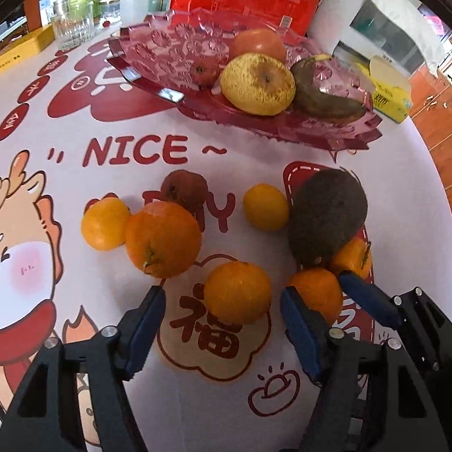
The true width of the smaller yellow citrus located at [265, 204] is 1.2 in.
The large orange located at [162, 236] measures 1.7 in across.
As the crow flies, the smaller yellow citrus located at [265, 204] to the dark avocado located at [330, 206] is 1.7 in.
